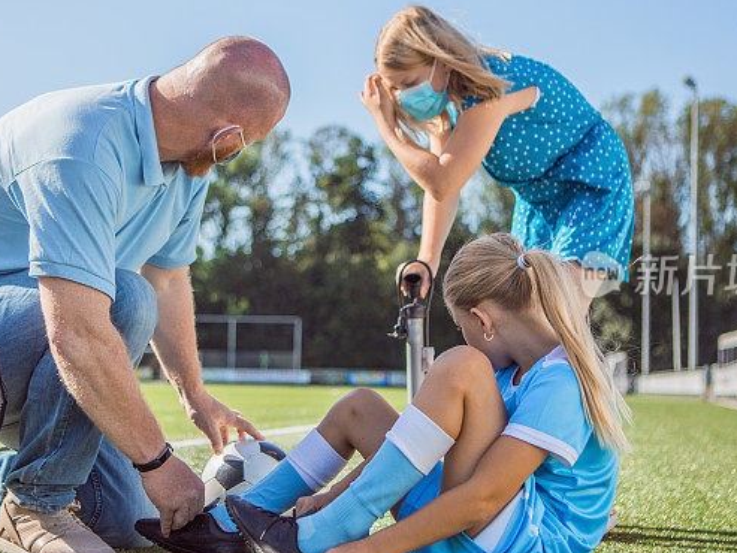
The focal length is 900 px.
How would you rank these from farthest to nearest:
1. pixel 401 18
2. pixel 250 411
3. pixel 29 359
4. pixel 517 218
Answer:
pixel 250 411
pixel 517 218
pixel 401 18
pixel 29 359

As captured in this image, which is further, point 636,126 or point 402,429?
point 636,126

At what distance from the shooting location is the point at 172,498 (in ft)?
7.49

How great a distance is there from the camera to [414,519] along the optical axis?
6.97 ft

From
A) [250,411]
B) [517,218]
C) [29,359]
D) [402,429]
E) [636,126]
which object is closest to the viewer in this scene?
[402,429]

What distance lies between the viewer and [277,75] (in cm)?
261

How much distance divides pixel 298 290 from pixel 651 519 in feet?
154

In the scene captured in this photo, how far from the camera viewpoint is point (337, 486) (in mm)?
2593

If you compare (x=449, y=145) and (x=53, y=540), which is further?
(x=449, y=145)

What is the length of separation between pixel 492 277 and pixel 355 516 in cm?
76

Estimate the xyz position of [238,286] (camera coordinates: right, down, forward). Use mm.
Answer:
(-7280, 538, 50089)

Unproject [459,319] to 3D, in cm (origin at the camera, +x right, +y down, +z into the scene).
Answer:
(26, 12, 263)

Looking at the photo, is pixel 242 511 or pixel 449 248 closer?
pixel 242 511

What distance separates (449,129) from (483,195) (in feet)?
146

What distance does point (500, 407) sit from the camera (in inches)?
88.9

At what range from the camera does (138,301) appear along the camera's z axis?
104 inches

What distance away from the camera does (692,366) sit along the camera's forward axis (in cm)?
3667

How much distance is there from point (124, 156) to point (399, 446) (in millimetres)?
1114

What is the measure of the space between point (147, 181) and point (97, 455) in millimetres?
954

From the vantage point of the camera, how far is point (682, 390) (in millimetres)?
28813

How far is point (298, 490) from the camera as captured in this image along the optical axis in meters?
2.52

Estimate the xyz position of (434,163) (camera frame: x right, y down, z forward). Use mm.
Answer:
(241, -417, 3352)

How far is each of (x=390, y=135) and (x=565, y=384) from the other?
147 cm
